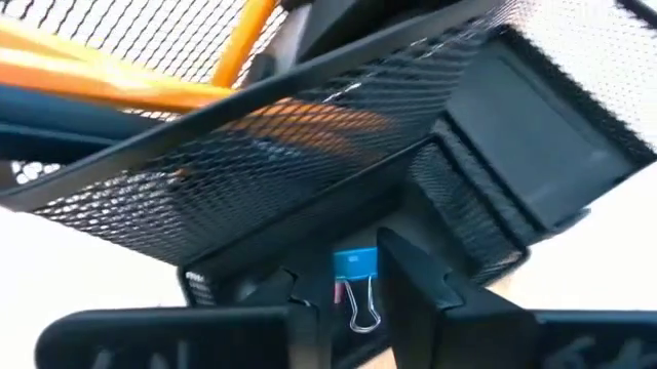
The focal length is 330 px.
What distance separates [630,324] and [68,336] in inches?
2.32

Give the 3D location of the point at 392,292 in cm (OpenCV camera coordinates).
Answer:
(1.6, 2.7, 8.5)

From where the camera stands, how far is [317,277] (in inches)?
2.75

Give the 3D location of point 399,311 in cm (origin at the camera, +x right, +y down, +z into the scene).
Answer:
(1.7, 3.0, 8.0)

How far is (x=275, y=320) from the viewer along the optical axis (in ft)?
0.111

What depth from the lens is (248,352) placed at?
0.116 ft

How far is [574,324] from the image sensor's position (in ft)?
0.114

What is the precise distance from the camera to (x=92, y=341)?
0.114 ft

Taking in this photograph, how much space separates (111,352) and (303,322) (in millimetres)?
21

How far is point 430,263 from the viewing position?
77 mm

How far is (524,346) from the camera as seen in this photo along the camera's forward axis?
0.125 feet

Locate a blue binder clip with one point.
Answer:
(356,285)

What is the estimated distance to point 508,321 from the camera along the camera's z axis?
0.041 m
